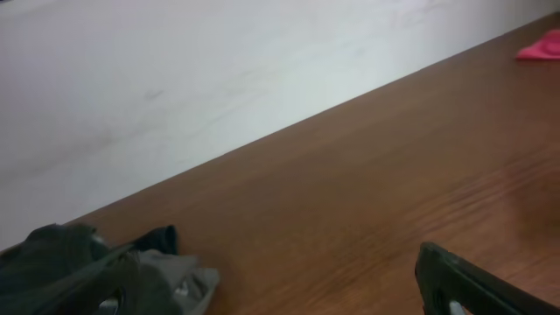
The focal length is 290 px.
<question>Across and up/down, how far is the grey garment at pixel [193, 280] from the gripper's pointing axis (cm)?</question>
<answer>9.3 left; 17.8 down</answer>
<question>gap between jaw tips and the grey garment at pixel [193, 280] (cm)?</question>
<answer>24.7</answer>
